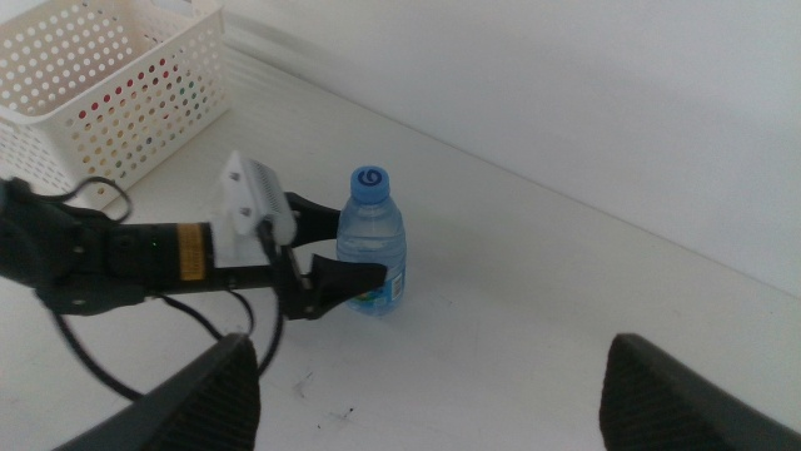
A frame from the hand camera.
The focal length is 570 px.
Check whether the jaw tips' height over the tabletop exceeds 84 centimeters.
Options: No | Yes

No

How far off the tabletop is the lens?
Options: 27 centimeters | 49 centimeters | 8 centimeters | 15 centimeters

49 centimeters

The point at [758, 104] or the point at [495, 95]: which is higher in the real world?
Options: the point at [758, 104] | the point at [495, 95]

the point at [758, 104]

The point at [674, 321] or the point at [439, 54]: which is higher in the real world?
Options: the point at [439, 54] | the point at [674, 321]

the point at [439, 54]

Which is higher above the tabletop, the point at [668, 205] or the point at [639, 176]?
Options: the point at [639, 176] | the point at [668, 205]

the point at [639, 176]

